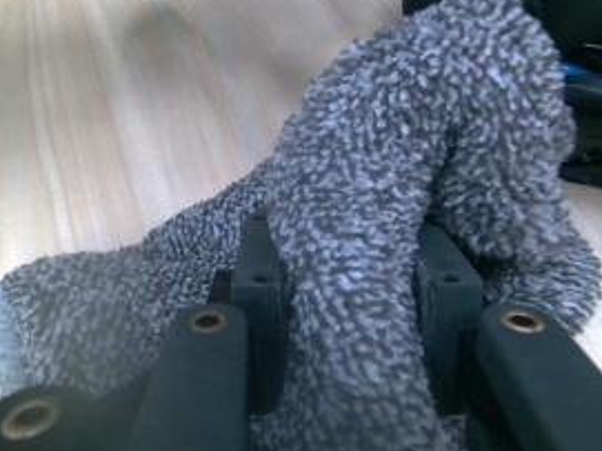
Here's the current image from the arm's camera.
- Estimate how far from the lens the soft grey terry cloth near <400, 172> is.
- ~6.9 centimetres
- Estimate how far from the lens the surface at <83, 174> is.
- ~15.2 centimetres
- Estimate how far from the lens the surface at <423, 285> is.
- ~6.8 centimetres
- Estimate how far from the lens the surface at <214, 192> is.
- ~14.1 centimetres
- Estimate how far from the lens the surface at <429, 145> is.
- ~7.0 centimetres
